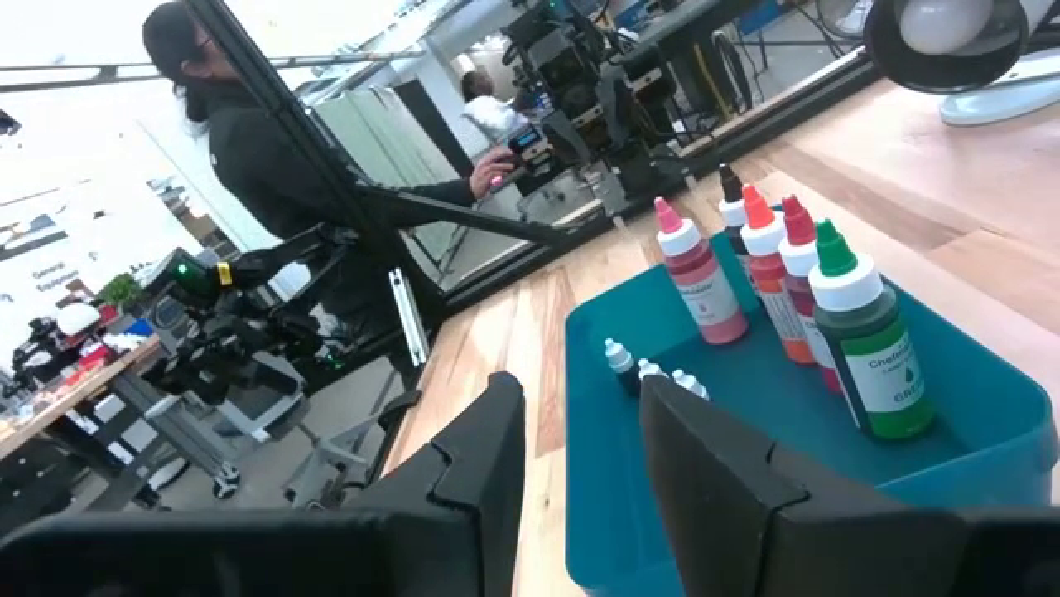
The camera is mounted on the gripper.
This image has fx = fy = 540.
width across the pink-labelled bottle @ (693, 266): 3 cm.
distance from camera to the green bottle @ (855, 314): 23 cm.
the pink-labelled bottle @ (693, 266) camera range: 38 cm.
the pink-labelled bottle @ (693, 266) actual length: 12 cm.
